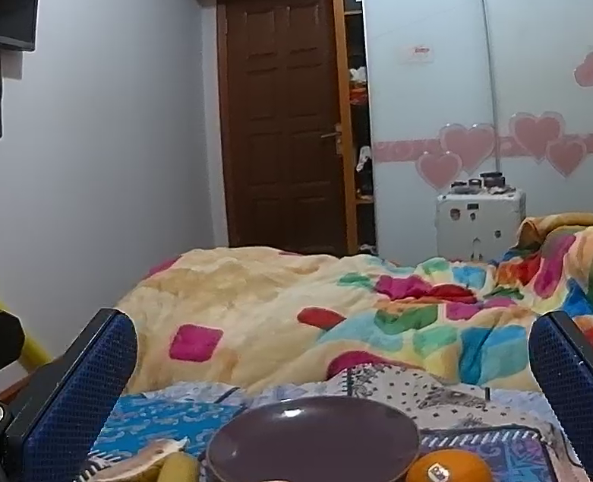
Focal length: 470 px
<question>Find the depth of the surface at (215, 48). Tell me briefly.</question>
<answer>2.92 meters, roughly.</answer>
<question>I'd like the distance from the camera to the empty purple plate near (314, 443). Tell me briefly.</question>
<answer>0.43 meters.</answer>
<question>Would you say the surface at (127, 349) is behind the sticker near (436, 473), depth-wise, from the camera's view? True or false?</question>
<answer>False.</answer>
<question>how far away is the empty purple plate near (314, 443) from the sticker near (436, 473)
Tell me briefly.</question>
<answer>Estimated: 0.16 meters.</answer>
<question>I need to know which of the surface at (518, 50) and the surface at (157, 215) is farther from the camera. Tell me briefly.</question>
<answer>The surface at (157, 215), it's more distant.</answer>
